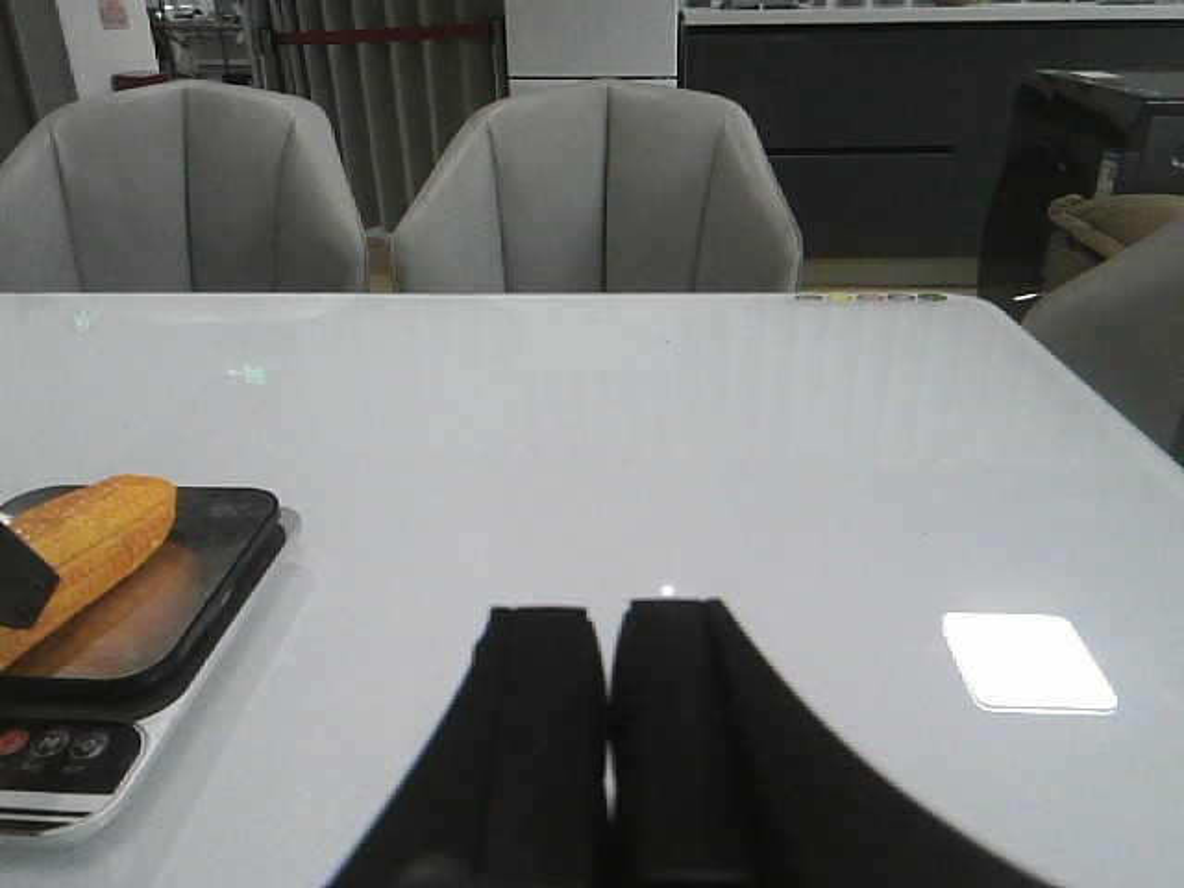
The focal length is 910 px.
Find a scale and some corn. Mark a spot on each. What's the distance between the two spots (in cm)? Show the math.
Scale: at (93, 702), depth ≈ 33.6 cm
Corn: at (97, 531), depth ≈ 36.3 cm
Difference across the image ≈ 6.0 cm
Depth difference = 36.3 − 33.6 = 2.7 cm
Distance = √(difference across the image² + depth difference²) = √(6.0² + 2.7²) = 6.6 cm
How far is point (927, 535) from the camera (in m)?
0.476
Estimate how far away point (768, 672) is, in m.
0.097
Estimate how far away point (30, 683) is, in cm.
33.6
